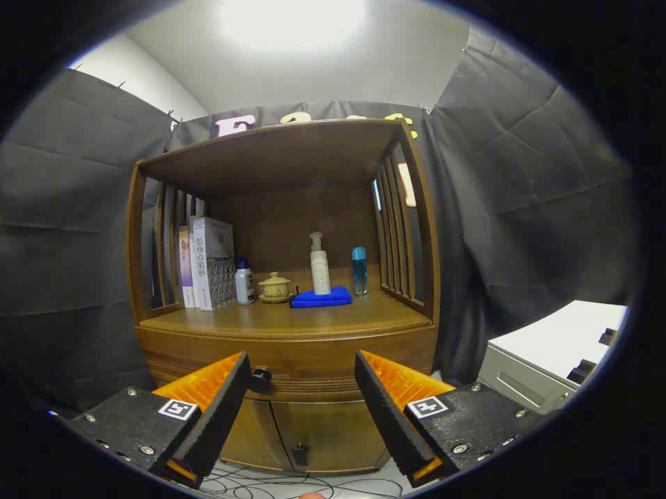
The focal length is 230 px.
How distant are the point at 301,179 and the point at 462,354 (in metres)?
1.212

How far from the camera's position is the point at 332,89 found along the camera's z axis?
1.897 m

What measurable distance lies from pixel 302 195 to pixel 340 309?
420 millimetres

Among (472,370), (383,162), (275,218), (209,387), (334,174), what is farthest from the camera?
(472,370)

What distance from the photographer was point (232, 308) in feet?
1.610

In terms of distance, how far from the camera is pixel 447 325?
1.118 meters

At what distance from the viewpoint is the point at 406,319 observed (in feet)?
1.097

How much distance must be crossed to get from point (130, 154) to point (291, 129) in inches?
45.97

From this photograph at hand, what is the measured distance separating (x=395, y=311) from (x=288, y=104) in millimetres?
1794

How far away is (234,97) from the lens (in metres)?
2.072

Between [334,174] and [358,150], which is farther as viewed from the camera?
[334,174]

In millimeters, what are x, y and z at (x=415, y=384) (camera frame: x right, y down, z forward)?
(46, 77, 91)

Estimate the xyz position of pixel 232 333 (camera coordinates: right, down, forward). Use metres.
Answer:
(-0.156, 0.153, 0.309)

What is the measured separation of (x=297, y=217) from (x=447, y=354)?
1.163m

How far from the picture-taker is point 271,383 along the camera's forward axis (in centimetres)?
28.5

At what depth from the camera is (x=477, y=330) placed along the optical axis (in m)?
0.903

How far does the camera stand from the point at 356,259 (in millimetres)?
566

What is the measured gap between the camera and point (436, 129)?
48.31 inches

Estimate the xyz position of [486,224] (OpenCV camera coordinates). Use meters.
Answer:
(0.753, -0.143, 0.916)

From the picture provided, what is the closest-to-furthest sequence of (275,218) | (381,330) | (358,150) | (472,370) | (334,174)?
(381,330), (358,150), (334,174), (275,218), (472,370)

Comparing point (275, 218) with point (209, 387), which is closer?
point (209, 387)

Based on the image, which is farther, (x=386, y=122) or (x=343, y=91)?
(x=343, y=91)

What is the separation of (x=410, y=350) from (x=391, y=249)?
27.7 cm
